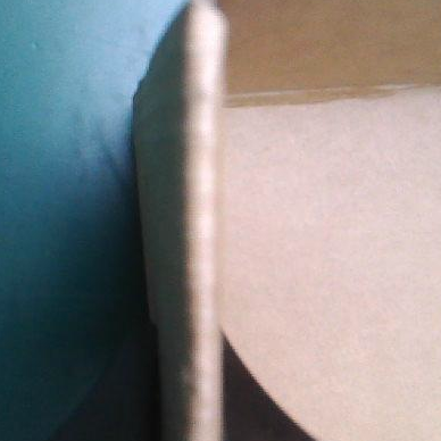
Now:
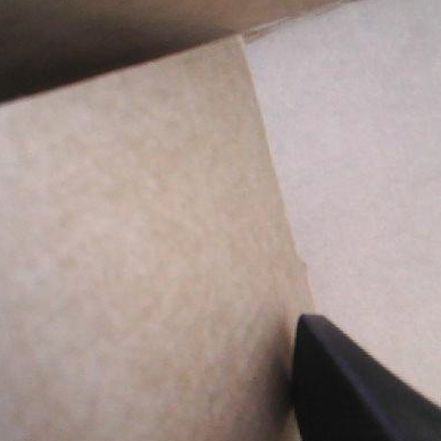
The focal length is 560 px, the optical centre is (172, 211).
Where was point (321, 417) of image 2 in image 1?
on the gripper
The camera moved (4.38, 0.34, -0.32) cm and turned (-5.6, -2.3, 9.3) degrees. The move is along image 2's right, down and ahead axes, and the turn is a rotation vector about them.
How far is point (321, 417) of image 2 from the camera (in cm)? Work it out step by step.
In image 1: it moves with the camera, so can't triangulate
Depth by eye ≈ 10.0 cm
